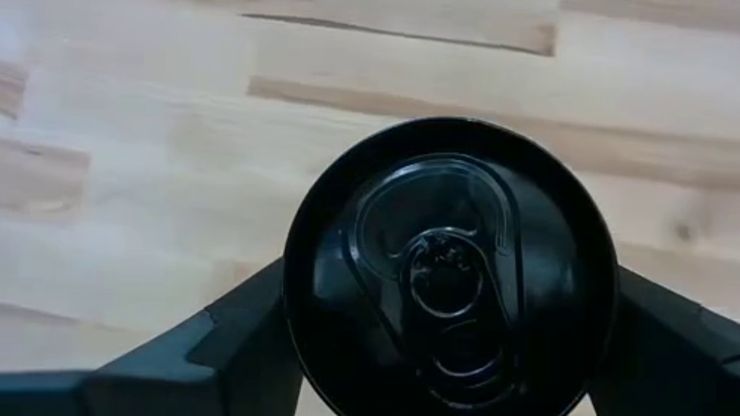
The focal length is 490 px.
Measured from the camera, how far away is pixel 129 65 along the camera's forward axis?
284 millimetres

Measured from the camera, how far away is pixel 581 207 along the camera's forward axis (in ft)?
0.29

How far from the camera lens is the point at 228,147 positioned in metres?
0.27

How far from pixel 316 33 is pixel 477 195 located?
0.682ft

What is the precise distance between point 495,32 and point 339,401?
0.734 ft

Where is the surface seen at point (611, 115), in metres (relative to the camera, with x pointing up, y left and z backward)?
(0.048, -0.127, -0.245)

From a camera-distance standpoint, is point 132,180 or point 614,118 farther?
point 132,180

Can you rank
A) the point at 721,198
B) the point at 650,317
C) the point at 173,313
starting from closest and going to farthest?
the point at 650,317 → the point at 721,198 → the point at 173,313

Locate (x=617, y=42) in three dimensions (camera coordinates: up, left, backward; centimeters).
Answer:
(8.7, -13.1, -24.6)

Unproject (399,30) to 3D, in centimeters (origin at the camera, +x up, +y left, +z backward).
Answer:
(9.7, -1.6, -26.3)

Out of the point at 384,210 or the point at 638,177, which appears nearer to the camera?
the point at 384,210

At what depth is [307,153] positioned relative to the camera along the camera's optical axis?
0.874 ft

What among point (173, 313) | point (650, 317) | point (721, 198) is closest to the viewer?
point (650, 317)

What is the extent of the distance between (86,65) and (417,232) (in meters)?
0.28

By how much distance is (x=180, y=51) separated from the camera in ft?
0.92

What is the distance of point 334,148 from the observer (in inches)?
10.41

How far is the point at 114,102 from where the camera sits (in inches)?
11.20

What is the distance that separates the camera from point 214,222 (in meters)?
0.27

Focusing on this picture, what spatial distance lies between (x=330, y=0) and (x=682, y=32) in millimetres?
189

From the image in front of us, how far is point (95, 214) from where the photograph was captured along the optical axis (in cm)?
28.2

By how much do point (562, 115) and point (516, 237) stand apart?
0.605ft

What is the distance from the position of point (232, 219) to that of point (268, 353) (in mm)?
207

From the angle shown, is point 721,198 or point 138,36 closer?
point 721,198
